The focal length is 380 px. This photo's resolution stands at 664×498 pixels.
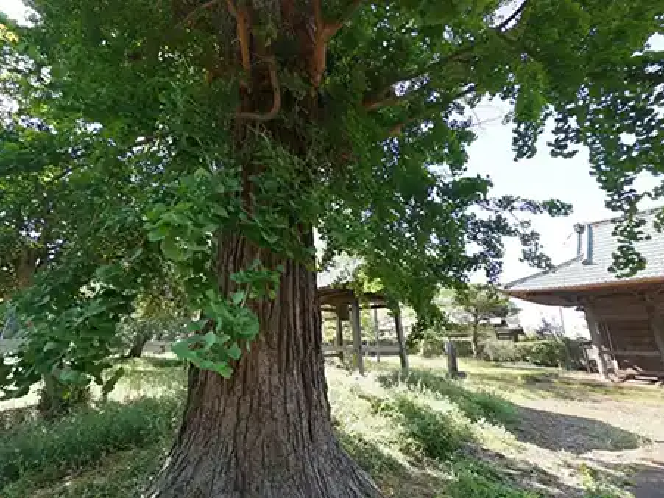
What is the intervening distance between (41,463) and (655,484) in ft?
18.1

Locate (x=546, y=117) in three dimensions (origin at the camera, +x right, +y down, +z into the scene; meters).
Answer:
(1.54, -0.96, 2.99)

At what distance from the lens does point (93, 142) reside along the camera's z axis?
2095 mm

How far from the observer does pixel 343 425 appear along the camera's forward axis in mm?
4336

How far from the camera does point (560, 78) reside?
6.72 ft

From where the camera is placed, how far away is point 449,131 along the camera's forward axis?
314 centimetres

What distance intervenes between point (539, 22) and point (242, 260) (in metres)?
2.03

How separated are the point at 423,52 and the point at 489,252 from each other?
1630 mm

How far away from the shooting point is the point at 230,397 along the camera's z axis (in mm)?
2250

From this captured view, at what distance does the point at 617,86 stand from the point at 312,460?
8.83ft

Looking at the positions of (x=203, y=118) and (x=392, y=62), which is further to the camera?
(x=392, y=62)

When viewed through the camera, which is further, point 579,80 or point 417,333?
point 417,333

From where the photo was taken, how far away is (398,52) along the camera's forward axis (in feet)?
8.48

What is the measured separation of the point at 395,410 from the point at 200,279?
435cm

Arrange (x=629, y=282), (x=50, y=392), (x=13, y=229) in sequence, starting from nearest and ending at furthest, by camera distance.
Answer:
(x=50, y=392), (x=13, y=229), (x=629, y=282)

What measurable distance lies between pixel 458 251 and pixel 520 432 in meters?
3.97

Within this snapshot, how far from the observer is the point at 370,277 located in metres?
3.04

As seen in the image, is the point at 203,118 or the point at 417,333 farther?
the point at 417,333

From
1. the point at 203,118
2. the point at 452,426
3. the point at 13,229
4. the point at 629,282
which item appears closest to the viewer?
the point at 203,118

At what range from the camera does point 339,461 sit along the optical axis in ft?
8.25

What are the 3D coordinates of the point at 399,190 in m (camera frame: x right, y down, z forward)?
(0.45, -0.40, 2.68)

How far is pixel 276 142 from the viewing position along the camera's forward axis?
2.29m

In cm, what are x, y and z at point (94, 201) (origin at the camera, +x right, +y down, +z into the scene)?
(-122, -25, 183)
